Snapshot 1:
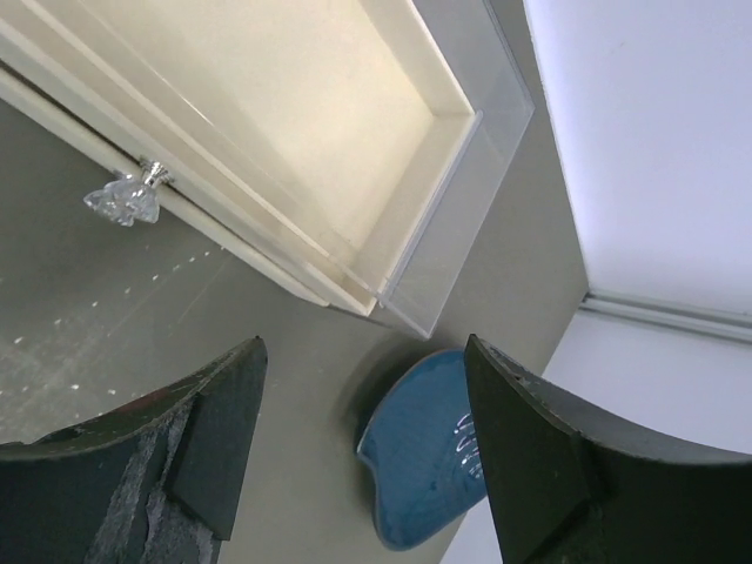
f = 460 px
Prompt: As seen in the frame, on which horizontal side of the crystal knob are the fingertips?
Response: Right.

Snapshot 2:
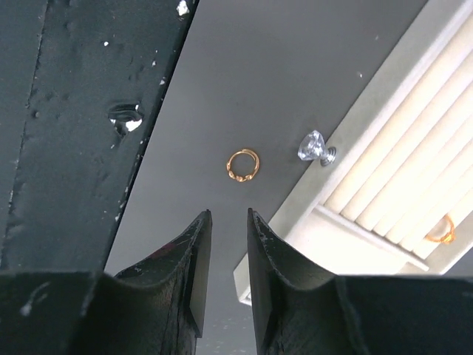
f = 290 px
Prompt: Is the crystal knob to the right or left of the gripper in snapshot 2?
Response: Right.

